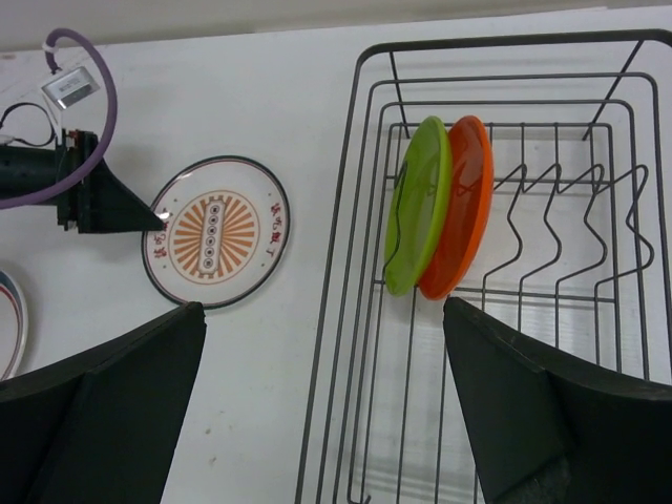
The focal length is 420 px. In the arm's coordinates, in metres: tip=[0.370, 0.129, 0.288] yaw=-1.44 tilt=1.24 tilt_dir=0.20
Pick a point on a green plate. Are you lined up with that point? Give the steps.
Green plate: pixel (418, 209)
Spot straight below the gripper: (396, 370)
Gap right in the image ~ 0.035 m
Gap up in the image ~ 0.111 m
Image right, in the arm's axes = (cos(yaw), sin(yaw)) = (cos(-1.44), sin(-1.44)) = (0.130, -0.991)
Image up, in the arm's axes = (-sin(yaw), cos(yaw)) = (0.991, 0.130)
Move = gap right * image right + gap up * image up = 0.035 * (0.130, -0.991) + 0.111 * (0.991, 0.130) = (0.115, -0.020) m
Goal = tip + move = (0.370, 0.129) + (0.115, -0.020) = (0.485, 0.109) m
Length of the move = sqrt(0.115**2 + (-0.020)**2) = 0.117 m
Lined up (within 0.02 m)? 0.117 >= 0.02, so no
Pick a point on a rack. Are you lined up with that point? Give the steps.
Rack: pixel (570, 267)
Spot straight below the gripper: (396, 370)
Gap right in the image ~ 0.167 m
Gap up in the image ~ 0.085 m
Image right, in the arm's axes = (cos(yaw), sin(yaw)) = (cos(-1.44), sin(-1.44)) = (0.130, -0.991)
Image up, in the arm's axes = (-sin(yaw), cos(yaw)) = (0.991, 0.130)
Move = gap right * image right + gap up * image up = 0.167 * (0.130, -0.991) + 0.085 * (0.991, 0.130) = (0.106, -0.154) m
Goal = tip + move = (0.370, 0.129) + (0.106, -0.154) = (0.476, -0.025) m
Length of the move = sqrt(0.106**2 + (-0.154)**2) = 0.187 m
Lined up (within 0.02 m)? 0.187 >= 0.02, so no
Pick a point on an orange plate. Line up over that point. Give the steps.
Orange plate: pixel (469, 200)
Spot straight below the gripper: (396, 370)
Gap right in the image ~ 0.069 m
Gap up in the image ~ 0.099 m
Image right, in the arm's axes = (cos(yaw), sin(yaw)) = (cos(-1.44), sin(-1.44)) = (0.130, -0.991)
Image up, in the arm's axes = (-sin(yaw), cos(yaw)) = (0.991, 0.130)
Move = gap right * image right + gap up * image up = 0.069 * (0.130, -0.991) + 0.099 * (0.991, 0.130) = (0.107, -0.056) m
Goal = tip + move = (0.370, 0.129) + (0.107, -0.056) = (0.477, 0.073) m
Length of the move = sqrt(0.107**2 + (-0.056)**2) = 0.121 m
Already lined up (within 0.02 m)? 0.121 >= 0.02, so no
